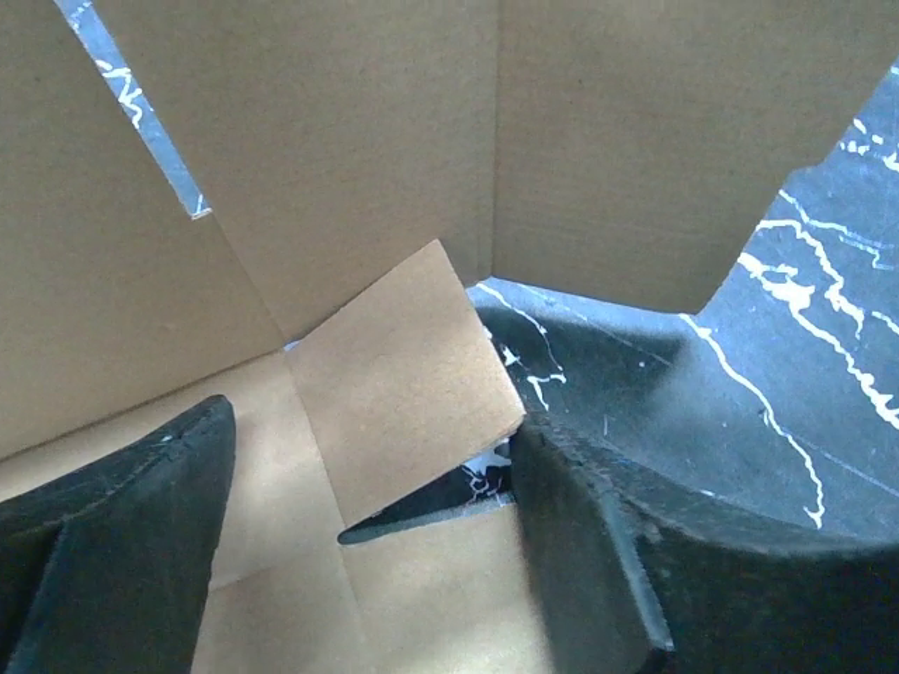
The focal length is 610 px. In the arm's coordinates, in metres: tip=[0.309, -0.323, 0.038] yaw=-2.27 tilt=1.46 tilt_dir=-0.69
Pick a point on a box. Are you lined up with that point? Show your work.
Box: pixel (563, 136)
Where the gripper would land, going straight down: (378, 434)
Offset right in the picture ≈ 0.048 m
Offset up in the picture ≈ 0.038 m
Picture right, in the arm's axes = (cos(yaw), sin(yaw)) = (cos(-2.27), sin(-2.27)) = (-0.644, -0.765)
Picture up, in the arm's axes = (-sin(yaw), cos(yaw)) = (0.765, -0.644)
Move = offset right × picture right + offset up × picture up = 0.048 × (-0.644, -0.765) + 0.038 × (0.765, -0.644) = (-0.002, -0.061) m
Target = tip + move = (0.309, -0.323) + (-0.002, -0.061) = (0.307, -0.384) m
Length of the move = √((-0.002)² + (-0.061)²) = 0.061 m
Lined up (within 0.02 m)? 0.061 ≥ 0.02, so no
